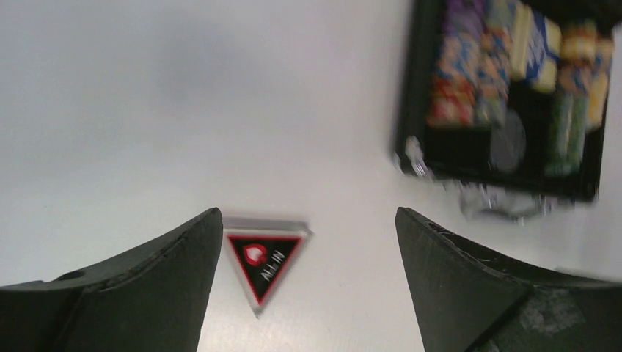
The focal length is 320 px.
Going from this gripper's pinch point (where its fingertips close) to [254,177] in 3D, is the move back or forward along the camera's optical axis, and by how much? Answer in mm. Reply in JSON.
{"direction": "forward", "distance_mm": 69}

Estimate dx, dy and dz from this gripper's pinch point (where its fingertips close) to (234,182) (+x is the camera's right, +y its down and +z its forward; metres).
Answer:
(-0.051, -0.014, 0.062)

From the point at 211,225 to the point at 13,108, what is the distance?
0.410 ft

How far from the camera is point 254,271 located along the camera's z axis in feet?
0.701

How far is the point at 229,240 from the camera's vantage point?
8.11 inches

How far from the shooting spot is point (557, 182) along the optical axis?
34.7cm

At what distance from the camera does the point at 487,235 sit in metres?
0.340

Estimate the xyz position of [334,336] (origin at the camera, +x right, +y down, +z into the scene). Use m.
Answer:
(0.017, 0.129, 0.254)

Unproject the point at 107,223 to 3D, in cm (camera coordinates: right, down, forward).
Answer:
(-11.7, 2.6, 17.9)

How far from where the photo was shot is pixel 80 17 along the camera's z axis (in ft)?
0.554

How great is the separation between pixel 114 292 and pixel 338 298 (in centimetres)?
21.0

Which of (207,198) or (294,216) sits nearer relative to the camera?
(207,198)

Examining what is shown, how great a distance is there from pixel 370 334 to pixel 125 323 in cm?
24.3

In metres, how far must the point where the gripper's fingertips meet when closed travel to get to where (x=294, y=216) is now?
0.085

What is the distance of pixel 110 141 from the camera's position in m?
0.178

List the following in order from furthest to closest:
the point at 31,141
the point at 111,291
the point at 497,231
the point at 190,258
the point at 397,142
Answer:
the point at 497,231, the point at 397,142, the point at 31,141, the point at 190,258, the point at 111,291

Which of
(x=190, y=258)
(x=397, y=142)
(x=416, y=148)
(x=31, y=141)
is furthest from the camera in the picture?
(x=397, y=142)

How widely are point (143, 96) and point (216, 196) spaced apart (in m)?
0.074

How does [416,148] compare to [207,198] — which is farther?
[416,148]

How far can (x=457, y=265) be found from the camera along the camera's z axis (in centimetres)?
8.7

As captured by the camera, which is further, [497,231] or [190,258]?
[497,231]

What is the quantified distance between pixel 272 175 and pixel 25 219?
0.137 meters

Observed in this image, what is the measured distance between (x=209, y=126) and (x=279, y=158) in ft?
0.171

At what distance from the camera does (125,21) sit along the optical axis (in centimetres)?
17.9

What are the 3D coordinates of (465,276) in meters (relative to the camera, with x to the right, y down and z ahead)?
(0.040, 0.026, 0.083)

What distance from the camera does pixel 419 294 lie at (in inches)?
4.60

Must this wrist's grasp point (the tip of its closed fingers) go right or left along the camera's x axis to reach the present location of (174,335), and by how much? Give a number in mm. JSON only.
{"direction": "left", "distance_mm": 41}
